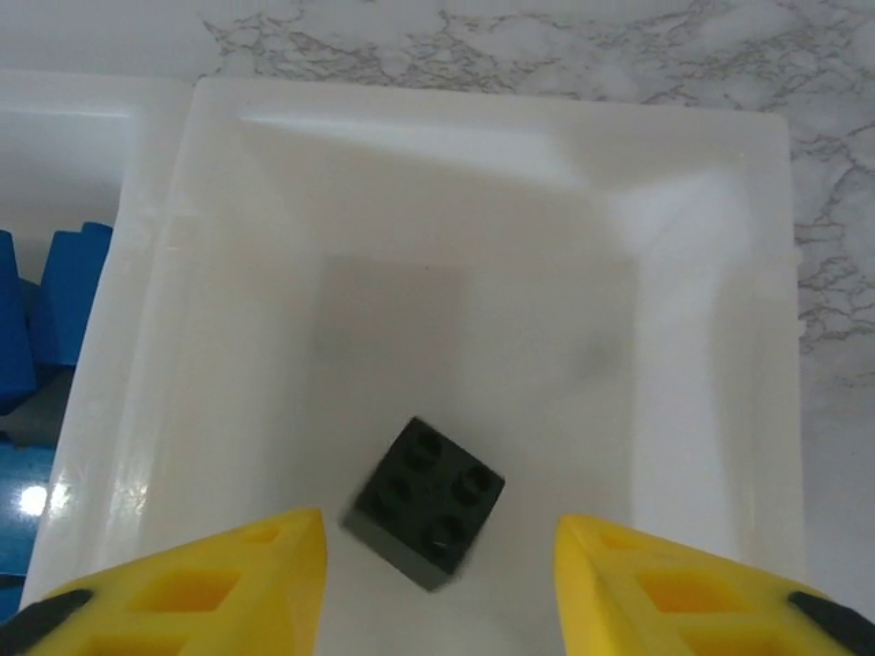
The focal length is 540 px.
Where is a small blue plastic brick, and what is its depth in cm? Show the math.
Pixel: (77, 253)
Opposite edges: (47, 363), (85, 226)
Size in pixels = sqrt((85 - 47)^2 + (363 - 226)^2) = 142 px
Actual size ≈ 4.1 cm
Depth = focal length * actual size / size in pixels = 540 * 4.1 / 142 = 15.6 cm
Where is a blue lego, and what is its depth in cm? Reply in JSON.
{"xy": [25, 468], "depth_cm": 13.8}
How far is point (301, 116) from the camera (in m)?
0.108
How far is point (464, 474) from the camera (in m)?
0.140
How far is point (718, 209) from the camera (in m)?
0.106
